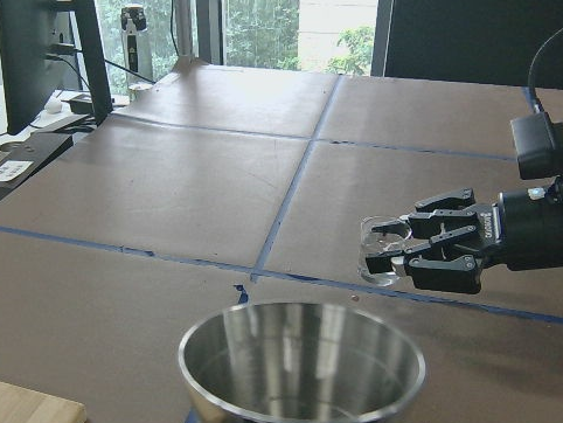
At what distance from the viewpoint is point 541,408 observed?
47.7 cm

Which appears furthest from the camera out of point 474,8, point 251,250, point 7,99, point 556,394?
point 474,8

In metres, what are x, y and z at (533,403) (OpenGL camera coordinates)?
(0.219, -0.168, -0.481)

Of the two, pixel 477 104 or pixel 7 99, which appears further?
pixel 477 104

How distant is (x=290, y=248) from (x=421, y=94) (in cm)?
66.1

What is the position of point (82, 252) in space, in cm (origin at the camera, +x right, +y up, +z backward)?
(-24.6, -5.1, -65.7)

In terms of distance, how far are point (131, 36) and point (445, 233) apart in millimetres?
1037

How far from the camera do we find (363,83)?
4.130 ft

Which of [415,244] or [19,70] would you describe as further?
[19,70]

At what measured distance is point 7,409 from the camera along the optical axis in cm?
43.0

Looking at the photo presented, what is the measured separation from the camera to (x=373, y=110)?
1109mm

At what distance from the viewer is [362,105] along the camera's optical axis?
1.13 meters

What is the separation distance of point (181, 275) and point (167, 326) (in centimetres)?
8.9

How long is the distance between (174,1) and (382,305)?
1.00 meters

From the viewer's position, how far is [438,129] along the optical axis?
3.368 ft

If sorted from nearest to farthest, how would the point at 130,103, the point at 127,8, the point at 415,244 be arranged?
the point at 415,244 → the point at 130,103 → the point at 127,8

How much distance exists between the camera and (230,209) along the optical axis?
75.9 cm

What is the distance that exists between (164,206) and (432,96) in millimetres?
683

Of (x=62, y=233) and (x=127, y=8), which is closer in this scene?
(x=62, y=233)

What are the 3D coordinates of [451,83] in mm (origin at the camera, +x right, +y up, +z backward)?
(380, 287, -1263)

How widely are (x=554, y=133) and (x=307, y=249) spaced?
30.8cm

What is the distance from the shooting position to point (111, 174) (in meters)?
0.84

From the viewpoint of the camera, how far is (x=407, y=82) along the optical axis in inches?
50.03
